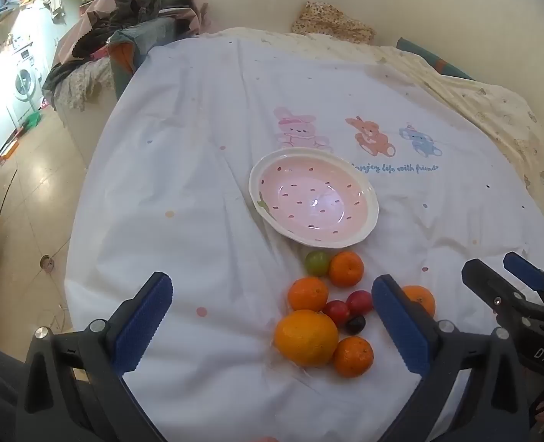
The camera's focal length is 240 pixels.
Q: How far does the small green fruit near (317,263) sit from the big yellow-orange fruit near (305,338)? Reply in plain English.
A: They're about 4.1 inches apart.
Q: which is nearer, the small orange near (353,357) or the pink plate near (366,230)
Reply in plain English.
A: The small orange, by the look of it.
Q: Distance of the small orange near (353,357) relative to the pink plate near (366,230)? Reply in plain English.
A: My estimate is 6.9 inches.
